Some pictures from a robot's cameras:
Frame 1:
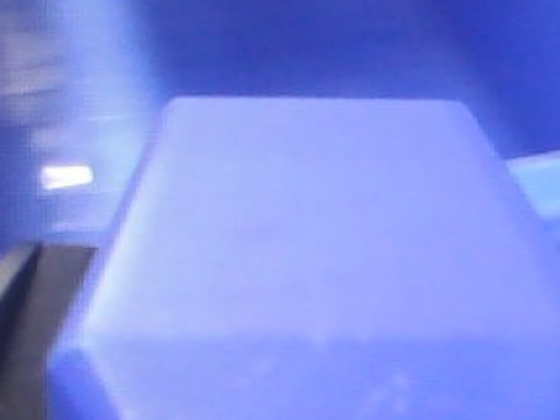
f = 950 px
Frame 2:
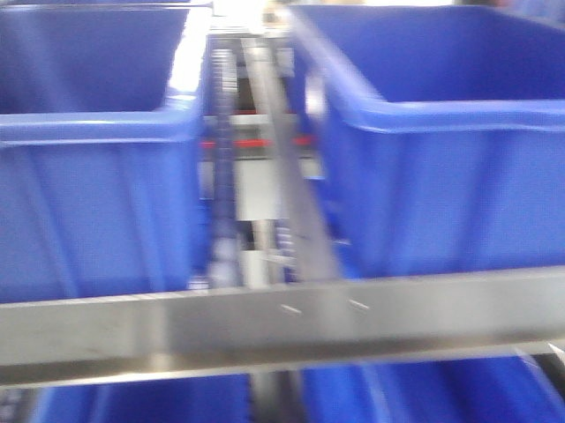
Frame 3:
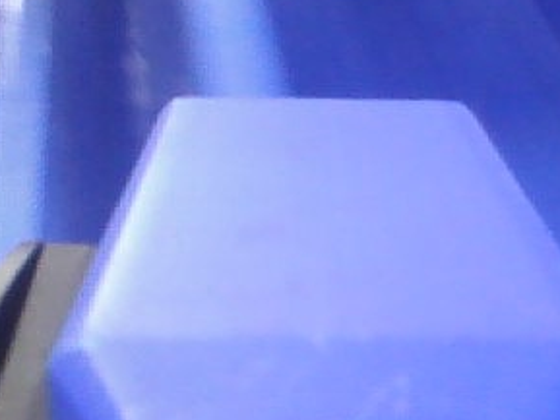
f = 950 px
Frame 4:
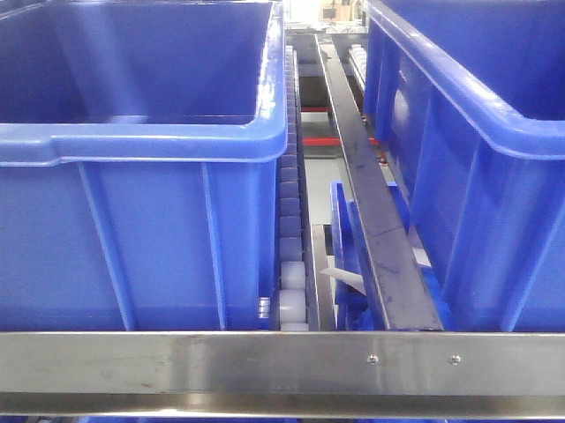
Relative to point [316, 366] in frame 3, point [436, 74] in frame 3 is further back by 55.3 cm.
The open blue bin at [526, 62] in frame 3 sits 63.3 cm from the camera.
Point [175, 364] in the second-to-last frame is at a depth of 7.2 cm.
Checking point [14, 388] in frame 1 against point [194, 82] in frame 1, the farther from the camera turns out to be point [194, 82] in frame 1.
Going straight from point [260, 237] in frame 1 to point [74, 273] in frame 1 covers 3.5 cm.
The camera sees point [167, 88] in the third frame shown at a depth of 61.4 cm.
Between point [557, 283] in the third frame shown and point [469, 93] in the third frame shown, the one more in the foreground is point [557, 283] in the third frame shown.
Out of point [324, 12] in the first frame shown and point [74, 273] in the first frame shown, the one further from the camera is point [324, 12] in the first frame shown.
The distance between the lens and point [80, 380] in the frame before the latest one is 7.1 cm.
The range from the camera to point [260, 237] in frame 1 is 8.7 cm.
